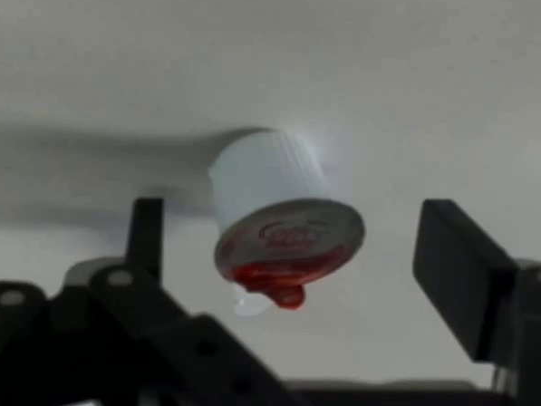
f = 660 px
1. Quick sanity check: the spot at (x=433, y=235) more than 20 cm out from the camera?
no
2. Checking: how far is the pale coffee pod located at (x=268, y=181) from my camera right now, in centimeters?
15.2
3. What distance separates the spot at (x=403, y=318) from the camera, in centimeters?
25.0
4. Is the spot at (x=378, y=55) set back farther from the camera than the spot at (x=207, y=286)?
no
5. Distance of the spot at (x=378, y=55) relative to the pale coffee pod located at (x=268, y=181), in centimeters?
3.8
